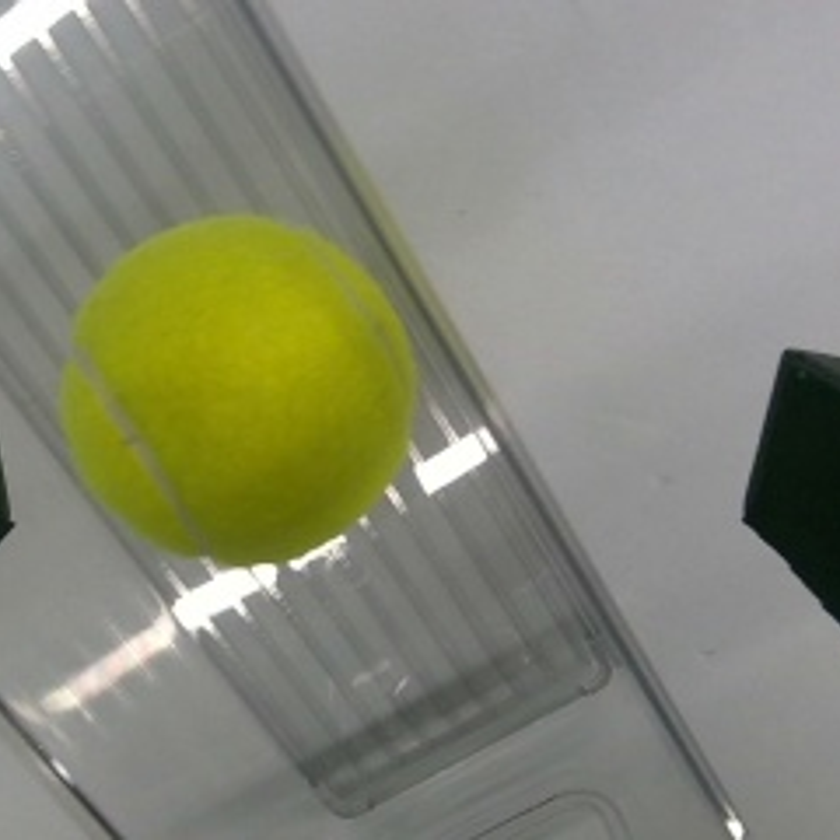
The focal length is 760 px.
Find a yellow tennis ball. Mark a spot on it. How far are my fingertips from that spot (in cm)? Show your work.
Where the fingertips would meet: at (376, 387), depth ≈ 10.8 cm
Yellow tennis ball: at (239, 386), depth ≈ 11.7 cm
Ahead = object depth − fingertip depth = 11.7 − 10.8 = 0.9 cm
Right of the fingertips ≈ -2.1 cm
Down from the fingertips ≈ -0.1 cm
Distance = √(ahead² + right² + down²) = √(0.9² + (-2.1)² + (-0.1)²) = 2.3 cm
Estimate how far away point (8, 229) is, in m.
0.173
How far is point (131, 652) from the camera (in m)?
0.203
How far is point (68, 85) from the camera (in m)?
0.165
